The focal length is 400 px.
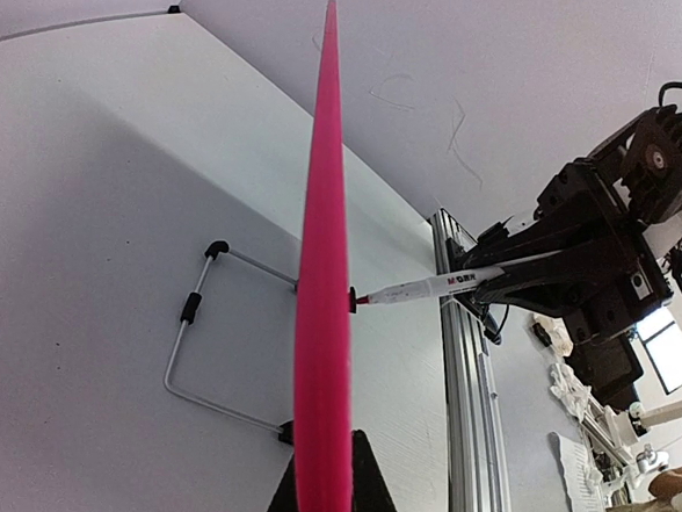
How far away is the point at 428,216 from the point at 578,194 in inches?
27.48

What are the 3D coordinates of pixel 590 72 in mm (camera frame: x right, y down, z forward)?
(508, -365, 627)

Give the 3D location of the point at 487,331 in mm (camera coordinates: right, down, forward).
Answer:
(266, 137, 675)

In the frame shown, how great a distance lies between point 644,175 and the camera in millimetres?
143

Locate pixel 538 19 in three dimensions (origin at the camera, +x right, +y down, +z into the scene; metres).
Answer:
(0.383, -0.450, 0.597)

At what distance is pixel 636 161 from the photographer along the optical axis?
145mm

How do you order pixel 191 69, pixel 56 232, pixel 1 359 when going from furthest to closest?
pixel 191 69, pixel 56 232, pixel 1 359

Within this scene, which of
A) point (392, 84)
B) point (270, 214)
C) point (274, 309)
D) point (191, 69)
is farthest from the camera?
point (392, 84)

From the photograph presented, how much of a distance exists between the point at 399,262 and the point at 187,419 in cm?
43.6

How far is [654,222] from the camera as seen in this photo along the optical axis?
156 millimetres

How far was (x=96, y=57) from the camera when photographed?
39.3cm

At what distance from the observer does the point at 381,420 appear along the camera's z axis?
373 millimetres

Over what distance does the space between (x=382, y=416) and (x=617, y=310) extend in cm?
25.8

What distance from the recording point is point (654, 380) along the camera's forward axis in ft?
14.11

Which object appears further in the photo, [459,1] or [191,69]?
[459,1]

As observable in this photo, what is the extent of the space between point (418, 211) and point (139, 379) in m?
0.73

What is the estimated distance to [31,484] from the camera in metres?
0.14

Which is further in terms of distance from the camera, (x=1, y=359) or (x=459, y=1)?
(x=459, y=1)

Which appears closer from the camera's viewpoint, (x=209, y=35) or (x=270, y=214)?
(x=270, y=214)

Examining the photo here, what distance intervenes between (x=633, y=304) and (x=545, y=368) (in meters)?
0.76

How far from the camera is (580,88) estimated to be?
65.2 cm

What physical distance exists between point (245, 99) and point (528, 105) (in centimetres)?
54.8

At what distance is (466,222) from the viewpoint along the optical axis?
87.4 centimetres
